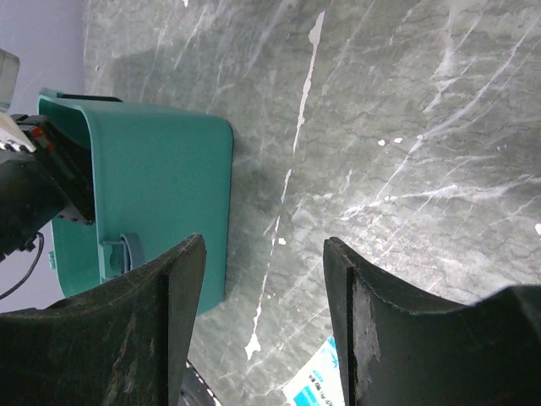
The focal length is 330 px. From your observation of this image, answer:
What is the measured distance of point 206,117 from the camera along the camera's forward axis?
289 mm

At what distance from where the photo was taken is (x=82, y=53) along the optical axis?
575 mm

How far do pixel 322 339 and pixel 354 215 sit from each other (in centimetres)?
11.1

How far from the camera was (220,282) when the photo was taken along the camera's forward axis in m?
0.348

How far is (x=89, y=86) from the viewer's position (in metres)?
0.563

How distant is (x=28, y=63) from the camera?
1.762ft

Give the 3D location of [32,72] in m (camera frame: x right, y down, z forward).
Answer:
(-0.405, -0.212, 0.545)

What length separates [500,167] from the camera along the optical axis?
0.166m

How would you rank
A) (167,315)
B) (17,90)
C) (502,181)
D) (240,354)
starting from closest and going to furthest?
(167,315) → (502,181) → (240,354) → (17,90)

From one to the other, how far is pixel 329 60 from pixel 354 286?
0.595 ft

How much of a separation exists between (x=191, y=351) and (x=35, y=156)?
0.312 m

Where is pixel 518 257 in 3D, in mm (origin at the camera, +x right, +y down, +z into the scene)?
(122, 29, 166)

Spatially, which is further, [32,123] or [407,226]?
[32,123]

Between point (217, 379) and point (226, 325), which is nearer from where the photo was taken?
point (226, 325)

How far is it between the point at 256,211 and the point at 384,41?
171 mm

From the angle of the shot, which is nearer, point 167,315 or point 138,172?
point 167,315

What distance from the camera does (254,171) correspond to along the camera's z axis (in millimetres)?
296

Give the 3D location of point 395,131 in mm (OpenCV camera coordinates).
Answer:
(72, -42, 201)

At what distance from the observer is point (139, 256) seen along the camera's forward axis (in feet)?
0.756

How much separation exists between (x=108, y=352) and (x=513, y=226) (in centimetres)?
18.3

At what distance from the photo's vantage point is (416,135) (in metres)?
0.193

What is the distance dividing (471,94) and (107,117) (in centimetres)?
22.3

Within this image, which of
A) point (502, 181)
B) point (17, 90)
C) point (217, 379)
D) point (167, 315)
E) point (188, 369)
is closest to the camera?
point (167, 315)
